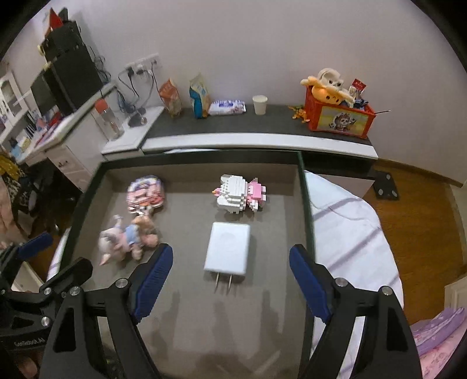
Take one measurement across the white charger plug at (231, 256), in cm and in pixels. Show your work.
Actual span ≈ 3.9 cm
Edges: (206, 253), (247, 258)
Span in pixels = √((247 - 206)² + (258 - 253)²) = 41 px
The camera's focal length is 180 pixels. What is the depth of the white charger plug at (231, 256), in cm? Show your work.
Distance from the camera = focal length · actual span / span in pixels = 180 · 3.9 / 41 = 17.1 cm
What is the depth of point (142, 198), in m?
0.209
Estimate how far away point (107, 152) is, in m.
0.815
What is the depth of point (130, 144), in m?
0.802
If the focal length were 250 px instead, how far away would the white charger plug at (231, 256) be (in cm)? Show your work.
Distance from the camera = focal length · actual span / span in pixels = 250 · 3.9 / 41 = 23.8 cm
